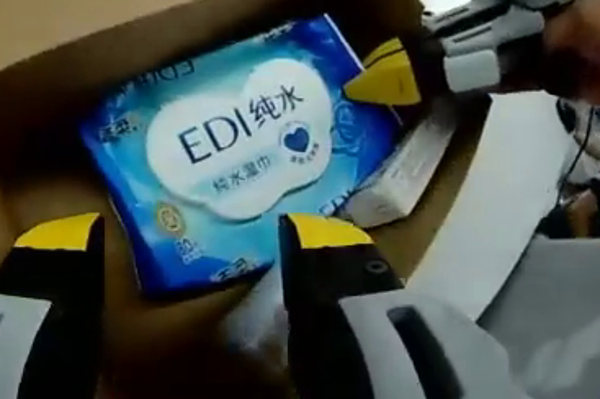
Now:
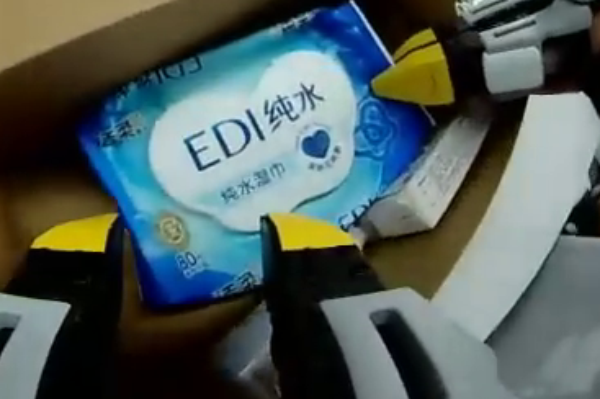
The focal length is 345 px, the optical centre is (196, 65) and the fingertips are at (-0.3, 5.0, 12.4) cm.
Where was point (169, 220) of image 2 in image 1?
[166, 210]
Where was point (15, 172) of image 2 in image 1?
[18, 163]
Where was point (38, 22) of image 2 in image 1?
[41, 22]
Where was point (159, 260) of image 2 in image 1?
[159, 247]
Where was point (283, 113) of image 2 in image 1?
[267, 112]
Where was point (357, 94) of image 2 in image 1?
[331, 97]
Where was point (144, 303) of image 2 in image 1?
[142, 289]
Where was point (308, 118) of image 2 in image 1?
[289, 117]
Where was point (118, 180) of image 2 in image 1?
[118, 172]
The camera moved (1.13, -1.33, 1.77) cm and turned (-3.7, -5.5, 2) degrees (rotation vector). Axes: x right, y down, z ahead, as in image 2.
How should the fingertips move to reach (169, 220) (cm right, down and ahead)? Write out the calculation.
In image 1: (166, 210)
Lens distortion: too large to triangulate
Estimated depth ≈ 13.7 cm
Right of the camera ≈ -1.2 cm
Down from the camera ≈ 6.6 cm
Offset = (right, down, depth) − fingertips = (-1.2, 6.6, 13.7) − (-0.3, 5.0, 12.4) = (-0.9, 1.6, 1.3) cm
Between the fingers? maybe
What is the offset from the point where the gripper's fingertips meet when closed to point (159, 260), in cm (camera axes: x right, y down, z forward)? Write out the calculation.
In image 1: (159, 247)
Lens distortion: too large to triangulate
Estimated depth ≈ 13.1 cm
Right of the camera ≈ -1.6 cm
Down from the camera ≈ 8.4 cm
Offset = (right, down, depth) − fingertips = (-1.6, 8.4, 13.1) − (-0.3, 5.0, 12.4) = (-1.3, 3.4, 0.7) cm
Between the fingers? no
